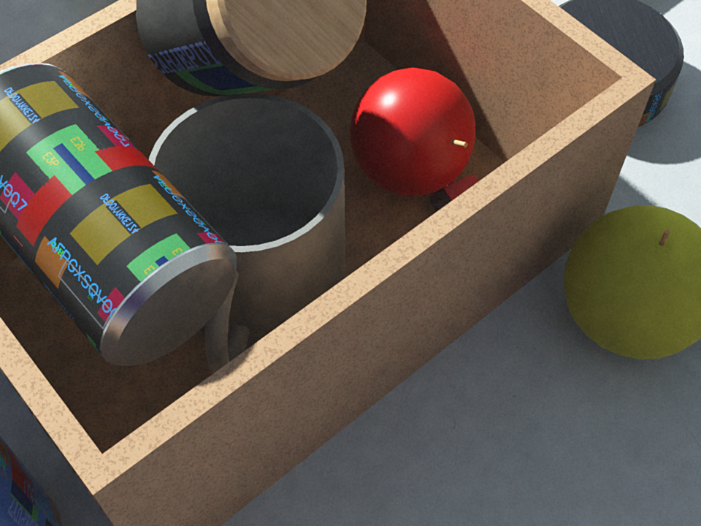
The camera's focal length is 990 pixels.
[INFO] the surface at (217, 182) depth estimate: 516 mm
[INFO] more distant of the mug near (259, 199) / the can near (103, 222): the mug
[INFO] sensor-to-surface at (234, 241) distance: 537 mm
[INFO] distant one of the surface at (107, 153), the surface at (364, 81): the surface at (364, 81)
[INFO] the surface at (123, 63) distance from lens: 490 mm
[INFO] the surface at (285, 307) z-depth: 473 mm
